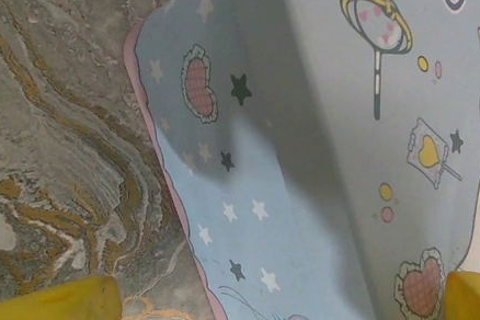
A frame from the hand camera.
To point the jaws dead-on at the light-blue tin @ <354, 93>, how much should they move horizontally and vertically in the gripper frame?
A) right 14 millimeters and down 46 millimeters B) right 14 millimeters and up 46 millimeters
B)
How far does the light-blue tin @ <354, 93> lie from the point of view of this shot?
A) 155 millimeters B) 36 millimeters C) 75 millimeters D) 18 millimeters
C)
